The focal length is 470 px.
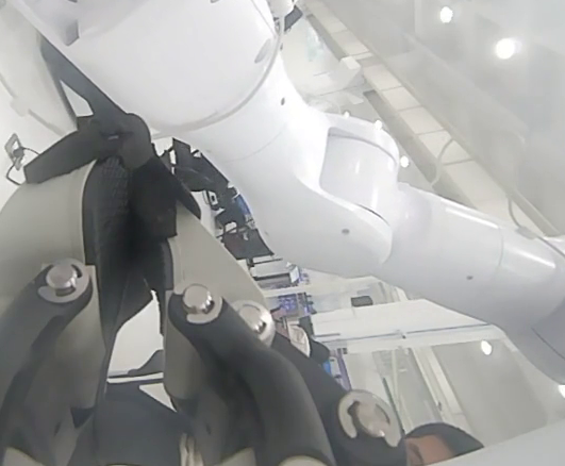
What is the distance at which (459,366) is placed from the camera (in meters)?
5.37

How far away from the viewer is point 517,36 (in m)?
5.26

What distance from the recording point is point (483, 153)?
6.08m

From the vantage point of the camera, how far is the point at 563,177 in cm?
536.3

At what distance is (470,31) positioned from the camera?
571.8cm

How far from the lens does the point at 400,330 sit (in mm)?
5373

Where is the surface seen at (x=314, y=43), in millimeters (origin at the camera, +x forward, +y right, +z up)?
(6192, 357, 2453)

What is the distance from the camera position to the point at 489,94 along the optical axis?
5.78m

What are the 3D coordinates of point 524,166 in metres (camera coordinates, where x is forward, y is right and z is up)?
(5.694, 2.294, 0.742)

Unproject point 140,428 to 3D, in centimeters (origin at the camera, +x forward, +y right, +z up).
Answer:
(109.7, -33.2, -44.4)

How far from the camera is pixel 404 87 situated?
6.65 metres

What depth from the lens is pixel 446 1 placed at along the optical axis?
5857mm
